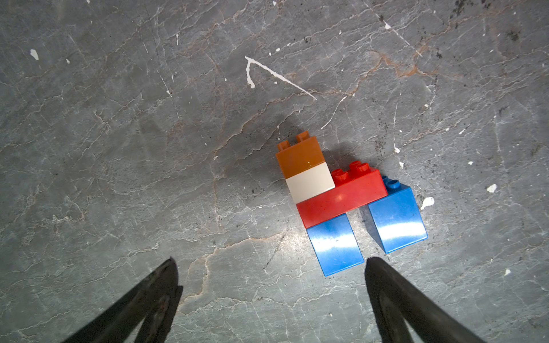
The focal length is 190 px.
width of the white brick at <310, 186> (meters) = 0.02
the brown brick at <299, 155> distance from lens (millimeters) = 137
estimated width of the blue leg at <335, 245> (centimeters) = 3
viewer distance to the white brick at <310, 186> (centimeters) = 14
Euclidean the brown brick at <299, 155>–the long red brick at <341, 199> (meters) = 0.04
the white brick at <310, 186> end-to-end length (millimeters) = 31
